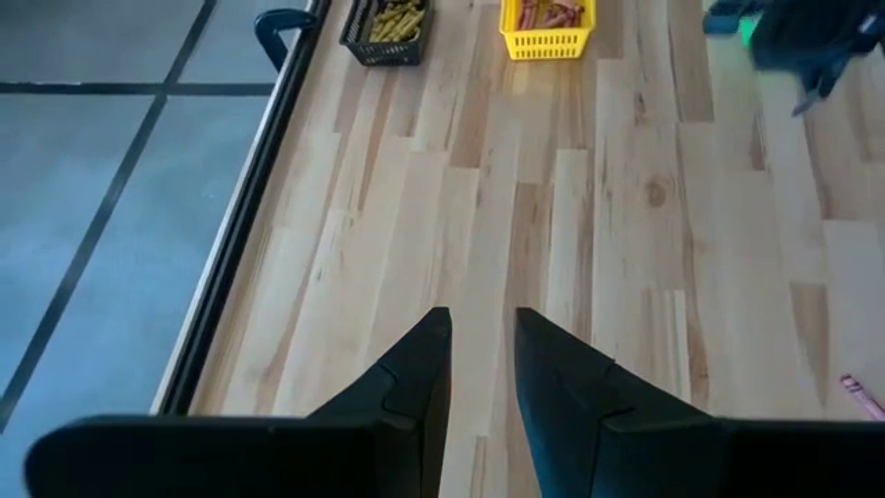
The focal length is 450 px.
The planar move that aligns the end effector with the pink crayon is 34.3 centimeters to the right and 18.7 centimeters down.
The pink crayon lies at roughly 37.9 centimeters from the camera.
